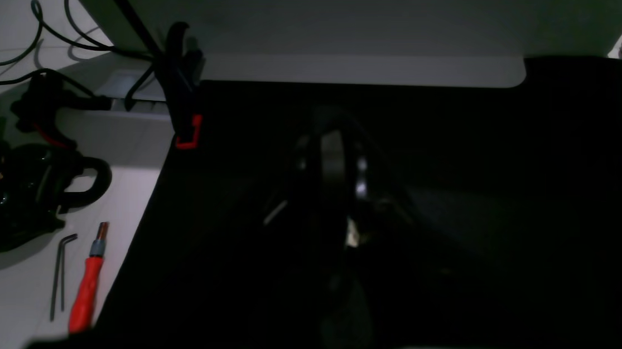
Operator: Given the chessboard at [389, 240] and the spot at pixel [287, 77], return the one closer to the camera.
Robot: I don't see the chessboard anywhere in the frame.
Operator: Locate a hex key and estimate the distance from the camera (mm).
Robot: [58, 277], 355 mm
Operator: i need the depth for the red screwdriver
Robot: 323 mm, roughly.
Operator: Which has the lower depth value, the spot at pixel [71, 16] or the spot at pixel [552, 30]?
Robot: That's the spot at pixel [552, 30].
